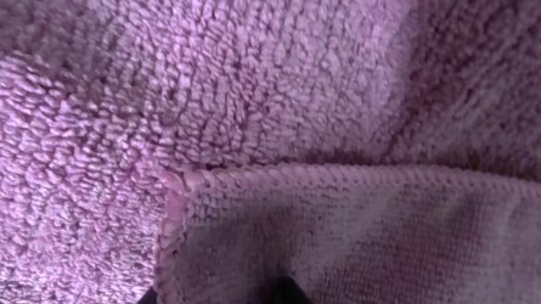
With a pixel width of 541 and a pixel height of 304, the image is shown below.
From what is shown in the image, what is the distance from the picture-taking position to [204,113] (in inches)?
2.99

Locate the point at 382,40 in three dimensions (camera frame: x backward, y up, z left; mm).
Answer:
(-85, 23, -23)

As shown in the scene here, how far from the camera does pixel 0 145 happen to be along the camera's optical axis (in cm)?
6.6

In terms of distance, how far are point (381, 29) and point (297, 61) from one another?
1.9cm

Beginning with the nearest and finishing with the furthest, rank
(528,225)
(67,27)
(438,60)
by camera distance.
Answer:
(67,27) → (438,60) → (528,225)

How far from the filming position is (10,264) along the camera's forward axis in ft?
0.240

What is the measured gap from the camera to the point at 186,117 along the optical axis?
0.246ft

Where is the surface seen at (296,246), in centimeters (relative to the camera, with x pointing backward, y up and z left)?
(-8.8, -2.1, -0.5)

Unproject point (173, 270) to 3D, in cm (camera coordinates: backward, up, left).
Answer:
(-7.3, -2.3, 1.8)

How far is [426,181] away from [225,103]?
52mm

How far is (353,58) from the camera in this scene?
8.3 centimetres

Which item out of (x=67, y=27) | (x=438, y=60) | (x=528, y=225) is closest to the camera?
(x=67, y=27)

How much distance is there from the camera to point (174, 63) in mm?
72

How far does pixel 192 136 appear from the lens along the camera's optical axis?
7.7cm

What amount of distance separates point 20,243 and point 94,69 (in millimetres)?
38

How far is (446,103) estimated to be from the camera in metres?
0.095

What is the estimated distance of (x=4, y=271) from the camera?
7.3cm

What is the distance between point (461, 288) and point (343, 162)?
53 mm

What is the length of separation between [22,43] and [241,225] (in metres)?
0.052

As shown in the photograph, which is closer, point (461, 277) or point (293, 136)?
point (293, 136)

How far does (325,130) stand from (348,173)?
0.011 metres

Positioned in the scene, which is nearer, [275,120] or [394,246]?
[275,120]

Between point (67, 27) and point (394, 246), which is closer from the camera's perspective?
point (67, 27)
